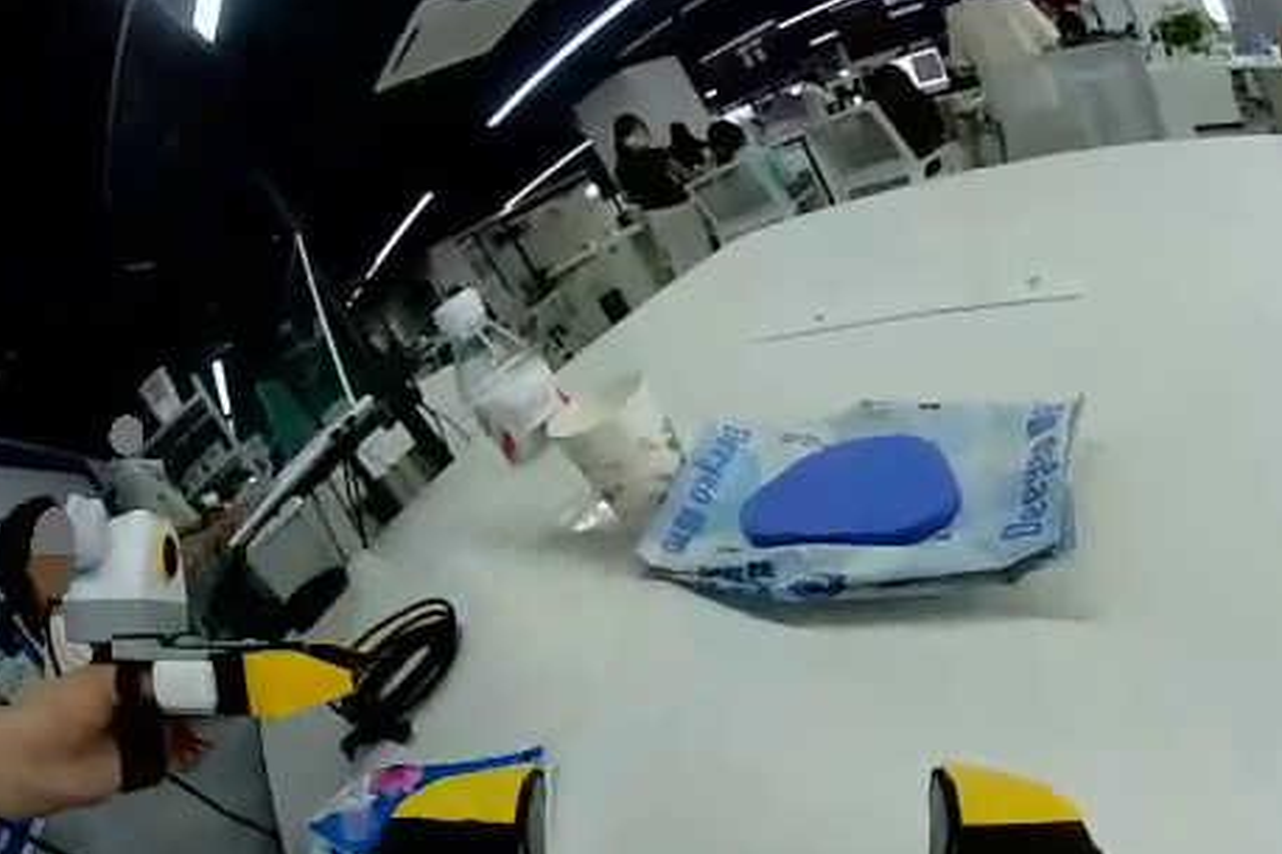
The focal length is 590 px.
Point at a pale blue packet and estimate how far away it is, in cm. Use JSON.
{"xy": [1009, 449], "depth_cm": 22.5}
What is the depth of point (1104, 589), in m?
0.173
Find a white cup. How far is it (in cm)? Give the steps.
Location: (617, 429)
Endpoints: (587, 477), (659, 411)
Size in the image = sqrt((659 - 587)^2 + (477 - 411)^2) = 98 px
Physical size: about 5.3 cm
Depth = focal length * physical size / size in the image = 590 * 5.3 / 98 = 31.9 cm
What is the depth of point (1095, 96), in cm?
97.0
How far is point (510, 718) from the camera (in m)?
0.271
